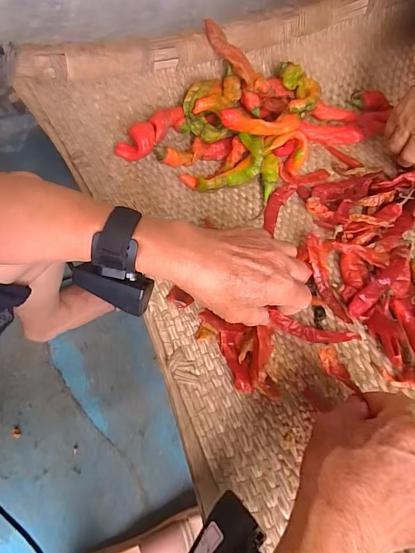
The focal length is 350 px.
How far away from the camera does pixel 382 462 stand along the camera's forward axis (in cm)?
27.7

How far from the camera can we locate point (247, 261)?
0.969 ft

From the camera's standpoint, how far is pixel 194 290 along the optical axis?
11.26 inches

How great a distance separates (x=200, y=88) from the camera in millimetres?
413

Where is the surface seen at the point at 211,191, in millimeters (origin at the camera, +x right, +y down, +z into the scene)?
(1, -108, 424)

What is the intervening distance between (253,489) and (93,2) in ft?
2.92

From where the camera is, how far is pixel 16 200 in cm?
24.0

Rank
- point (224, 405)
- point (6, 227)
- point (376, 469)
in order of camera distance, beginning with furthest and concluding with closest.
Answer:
point (224, 405) → point (376, 469) → point (6, 227)

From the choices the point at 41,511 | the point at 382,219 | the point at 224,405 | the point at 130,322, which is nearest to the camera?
the point at 224,405

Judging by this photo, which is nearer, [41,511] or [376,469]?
[376,469]

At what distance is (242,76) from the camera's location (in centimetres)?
41.9

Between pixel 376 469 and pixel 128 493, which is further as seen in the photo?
pixel 128 493

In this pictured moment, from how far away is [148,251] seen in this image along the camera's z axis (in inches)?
10.53

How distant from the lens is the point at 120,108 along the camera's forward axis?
15.95 inches

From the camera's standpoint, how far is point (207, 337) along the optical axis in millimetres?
361

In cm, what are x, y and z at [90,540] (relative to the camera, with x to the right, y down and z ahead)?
(-19.1, 38.9, 61.8)

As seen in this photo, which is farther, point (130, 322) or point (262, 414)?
point (130, 322)

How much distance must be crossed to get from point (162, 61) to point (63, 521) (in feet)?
2.31

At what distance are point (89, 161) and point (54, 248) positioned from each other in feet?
0.53

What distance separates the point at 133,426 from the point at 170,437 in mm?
67

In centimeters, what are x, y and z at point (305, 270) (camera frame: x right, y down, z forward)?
(8.0, -1.2, 34.1)

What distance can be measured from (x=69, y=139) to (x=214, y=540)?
0.37 m

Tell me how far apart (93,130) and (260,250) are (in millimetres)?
247
